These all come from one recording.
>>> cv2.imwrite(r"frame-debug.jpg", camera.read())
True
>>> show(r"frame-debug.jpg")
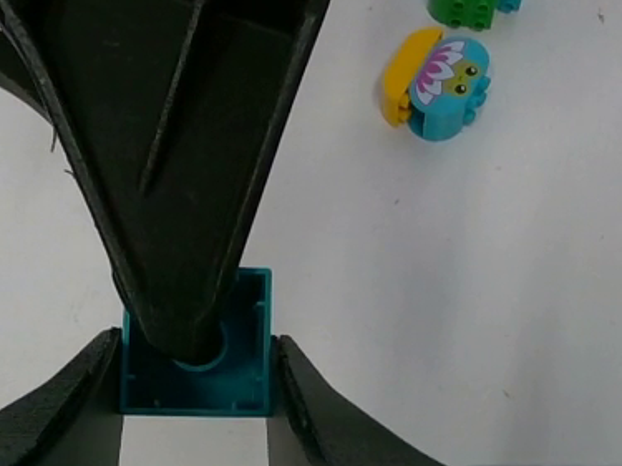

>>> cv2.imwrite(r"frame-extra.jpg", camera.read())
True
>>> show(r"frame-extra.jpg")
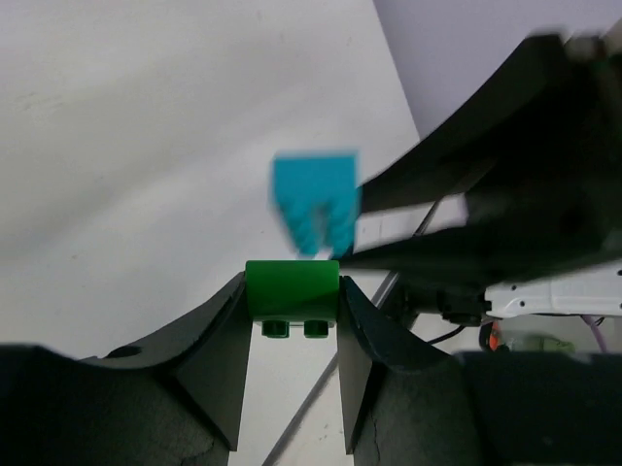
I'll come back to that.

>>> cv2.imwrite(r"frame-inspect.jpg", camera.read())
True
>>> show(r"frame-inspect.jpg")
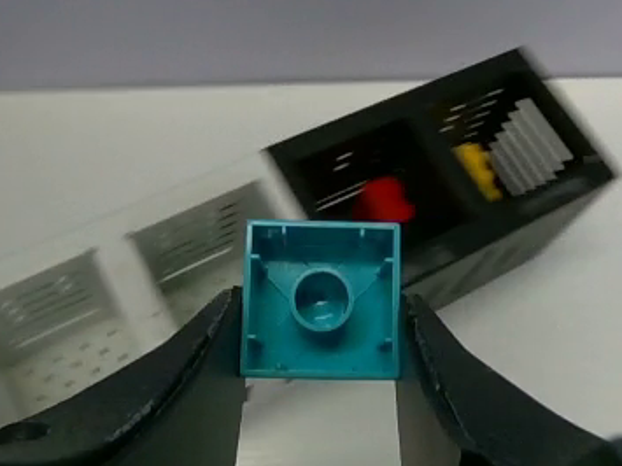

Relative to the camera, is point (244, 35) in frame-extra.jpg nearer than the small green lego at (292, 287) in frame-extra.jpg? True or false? false
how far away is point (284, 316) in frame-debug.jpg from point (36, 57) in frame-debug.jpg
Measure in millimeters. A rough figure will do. 301 millimeters
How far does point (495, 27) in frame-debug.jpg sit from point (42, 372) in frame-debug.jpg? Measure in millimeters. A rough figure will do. 396 millimeters
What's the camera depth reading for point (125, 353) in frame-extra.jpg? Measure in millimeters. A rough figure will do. 73 millimeters
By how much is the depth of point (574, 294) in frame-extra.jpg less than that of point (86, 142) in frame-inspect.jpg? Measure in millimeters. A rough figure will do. 96 millimeters
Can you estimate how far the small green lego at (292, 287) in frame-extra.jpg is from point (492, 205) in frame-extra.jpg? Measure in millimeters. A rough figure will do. 104 millimeters
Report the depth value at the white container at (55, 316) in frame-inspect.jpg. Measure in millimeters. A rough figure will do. 394 millimeters
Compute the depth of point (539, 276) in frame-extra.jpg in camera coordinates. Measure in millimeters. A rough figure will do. 137 millimeters
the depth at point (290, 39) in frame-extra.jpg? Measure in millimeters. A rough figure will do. 474 millimeters
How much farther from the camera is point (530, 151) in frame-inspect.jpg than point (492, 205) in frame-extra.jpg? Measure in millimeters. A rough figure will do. 285 millimeters
